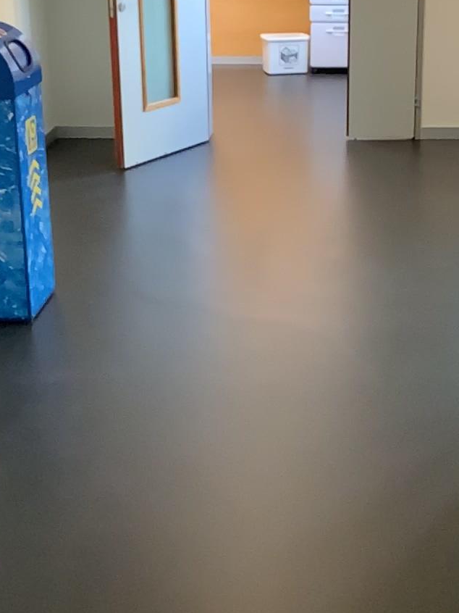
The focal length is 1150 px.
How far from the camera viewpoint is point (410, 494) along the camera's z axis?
3.08 meters

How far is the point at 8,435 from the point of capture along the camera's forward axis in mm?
3501

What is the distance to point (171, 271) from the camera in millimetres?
4912

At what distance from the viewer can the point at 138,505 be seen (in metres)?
3.08

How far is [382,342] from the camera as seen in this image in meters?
4.09

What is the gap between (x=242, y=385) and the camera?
12.4ft
